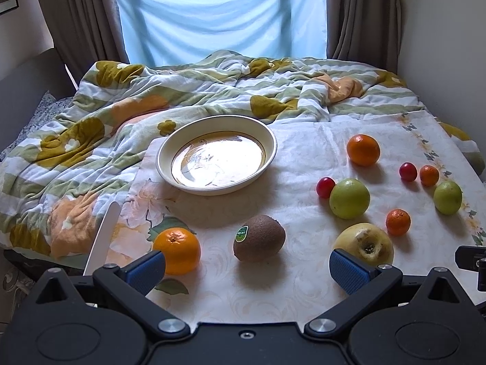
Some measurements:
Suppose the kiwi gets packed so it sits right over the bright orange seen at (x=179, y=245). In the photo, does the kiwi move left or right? left
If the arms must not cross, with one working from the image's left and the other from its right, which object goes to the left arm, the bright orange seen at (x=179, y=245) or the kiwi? the bright orange
